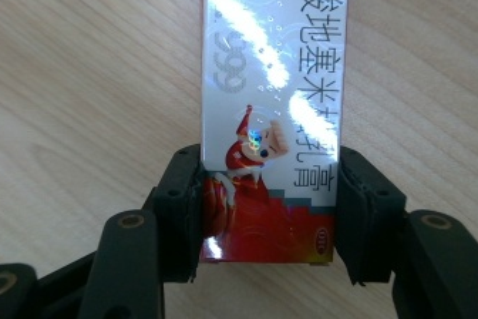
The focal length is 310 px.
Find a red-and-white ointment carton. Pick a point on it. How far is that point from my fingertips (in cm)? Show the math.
Where the fingertips would meet: at (261, 165), depth ≈ 11.2 cm
Red-and-white ointment carton: at (273, 16), depth ≈ 7.8 cm
Ahead = object depth - fingertip depth = 7.8 - 11.2 = -3.4 cm
Right of the fingertips ≈ 0.0 cm
Down from the fingertips ≈ -4.0 cm
Straight-line distance = √(ahead² + right² + down²) = √((-3.4)² + 0.0² + (-4.0)²) = 5.2 cm
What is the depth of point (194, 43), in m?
0.12
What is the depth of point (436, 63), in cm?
11.6
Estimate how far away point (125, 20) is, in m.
0.12
